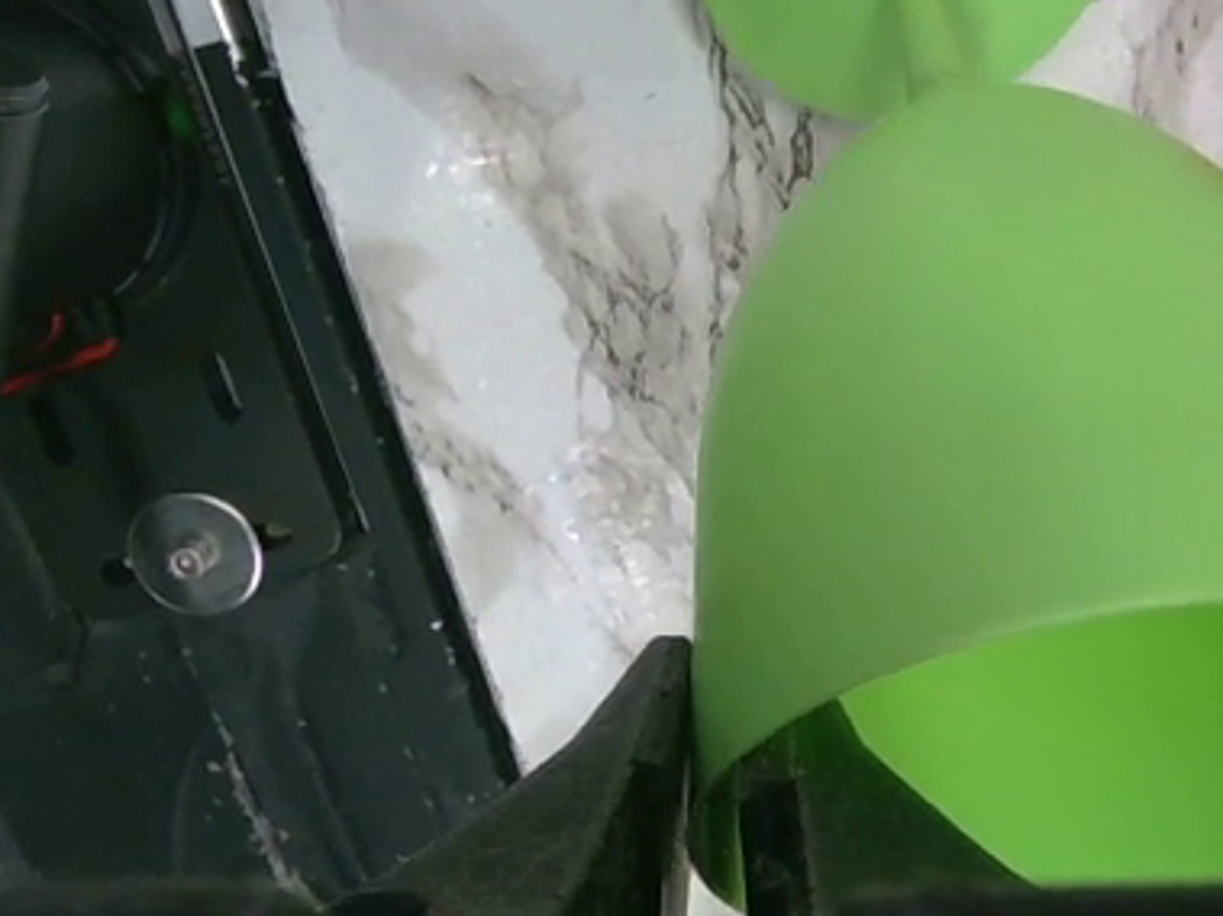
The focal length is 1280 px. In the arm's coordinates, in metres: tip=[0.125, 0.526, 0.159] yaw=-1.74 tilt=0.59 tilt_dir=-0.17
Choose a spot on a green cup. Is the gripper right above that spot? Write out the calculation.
Green cup: pixel (1072, 495)
Going straight down, the gripper lands at: (722, 654)
Offset right in the picture ≈ 0.030 m
Offset up in the picture ≈ 0.031 m
Picture right, in the arm's axes = (cos(yaw), sin(yaw)) = (cos(-1.74), sin(-1.74)) = (-0.168, -0.986)
Picture up, in the arm's axes = (-sin(yaw), cos(yaw)) = (0.986, -0.168)
Move = offset right · picture right + offset up · picture up = 0.030 · (-0.168, -0.986) + 0.031 · (0.986, -0.168) = (0.026, -0.035) m
Target = tip + move = (0.125, 0.526) + (0.026, -0.035) = (0.151, 0.491) m
Length of the move = √(0.026² + (-0.035)²) = 0.044 m
Lined up (within 0.02 m)? 0.044 ≥ 0.02, so no
